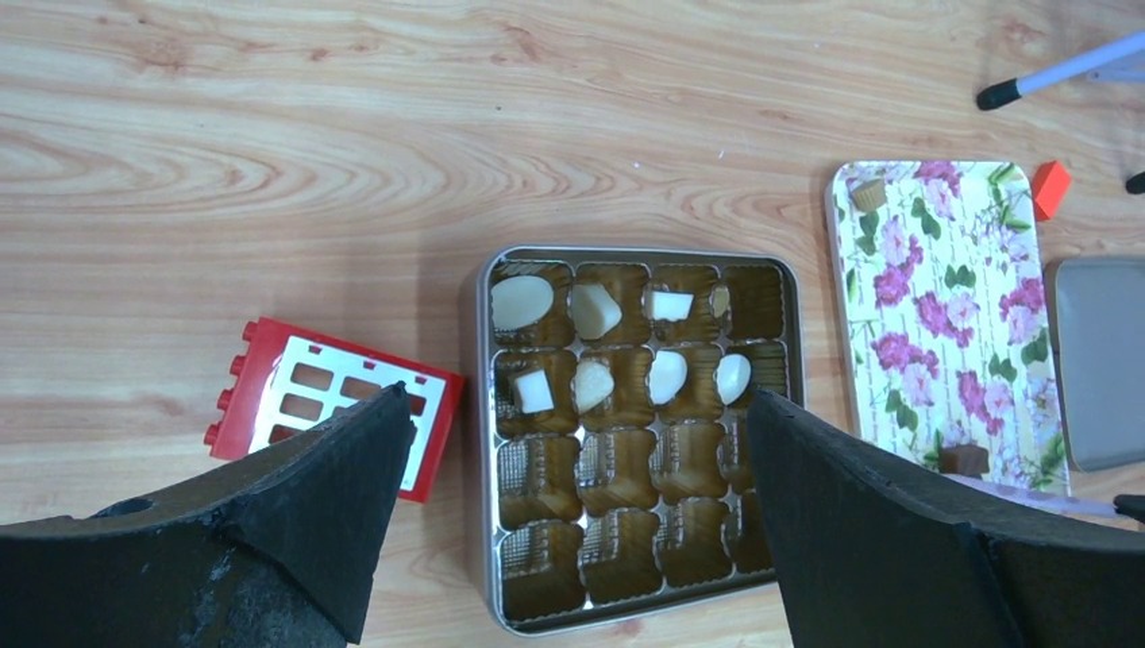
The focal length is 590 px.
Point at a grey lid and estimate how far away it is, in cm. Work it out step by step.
Position in the image: (1097, 358)
Endpoints: (1094, 257), (1094, 470)
Apparent span = 470 - 257 = 213 px
Real span ~ 19.1 cm
Depth = focal length * real span / apparent span = 590 * 19.1 / 213 = 52.9 cm
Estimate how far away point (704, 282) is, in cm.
33.2
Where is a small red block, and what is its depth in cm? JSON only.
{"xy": [1051, 186], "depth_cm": 49.3}
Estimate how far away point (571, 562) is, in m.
0.30
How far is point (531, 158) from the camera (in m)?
0.34
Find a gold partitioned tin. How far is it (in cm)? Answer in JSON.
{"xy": [486, 446], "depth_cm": 26.8}
